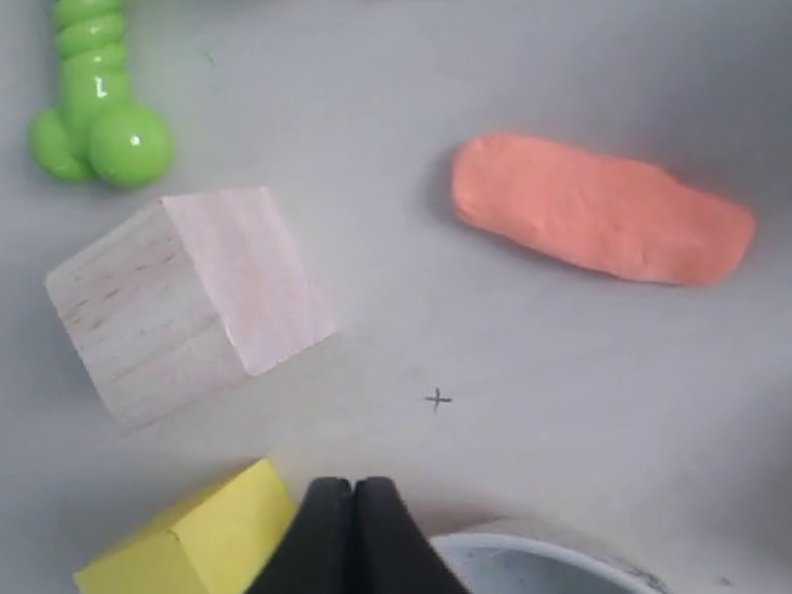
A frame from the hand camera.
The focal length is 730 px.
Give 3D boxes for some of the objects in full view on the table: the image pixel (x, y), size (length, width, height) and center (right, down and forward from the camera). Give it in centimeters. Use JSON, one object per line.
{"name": "white wooden block", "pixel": [191, 297], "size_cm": [5.9, 5.9, 6.0], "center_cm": [-6.7, 0.2, 25.1]}

